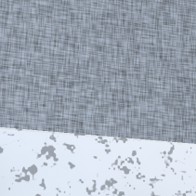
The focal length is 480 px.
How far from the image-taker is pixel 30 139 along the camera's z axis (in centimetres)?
41.8

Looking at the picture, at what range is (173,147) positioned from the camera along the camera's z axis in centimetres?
45.5

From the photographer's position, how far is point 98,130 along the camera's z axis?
127.2 cm

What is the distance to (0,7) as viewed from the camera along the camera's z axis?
49.63 inches

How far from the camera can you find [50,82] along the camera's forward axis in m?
1.260

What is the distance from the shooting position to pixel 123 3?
136.6 centimetres

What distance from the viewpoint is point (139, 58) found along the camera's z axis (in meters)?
1.347

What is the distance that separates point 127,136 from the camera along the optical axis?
4.241ft
